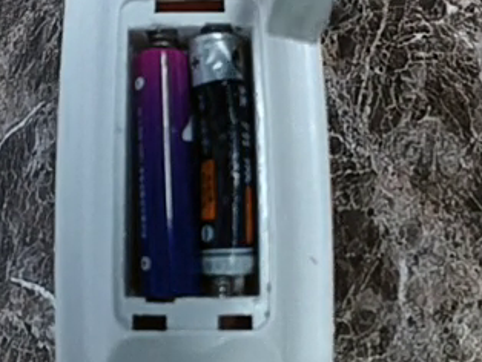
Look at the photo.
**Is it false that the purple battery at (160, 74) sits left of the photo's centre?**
no

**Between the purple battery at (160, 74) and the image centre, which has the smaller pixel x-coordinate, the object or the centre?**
the object

